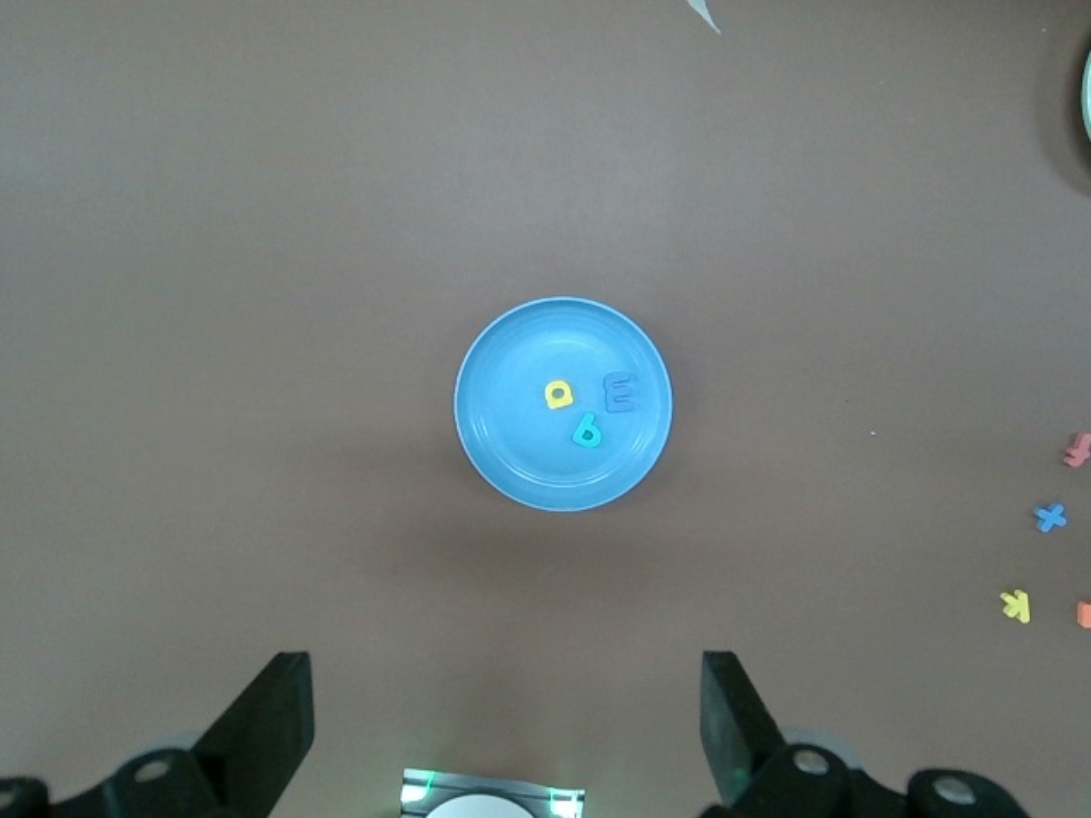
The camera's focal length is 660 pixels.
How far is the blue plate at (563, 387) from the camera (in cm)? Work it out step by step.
True size ≈ 19.6 cm
Edge pixels: (454, 403), (670, 403)
Apparent size = 670 - 454 = 216 px
Distance = focal length * true size / apparent size = 660 * 19.6 / 216 = 59.9 cm
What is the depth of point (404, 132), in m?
0.582
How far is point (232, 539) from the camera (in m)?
0.656
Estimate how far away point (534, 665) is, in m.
0.676
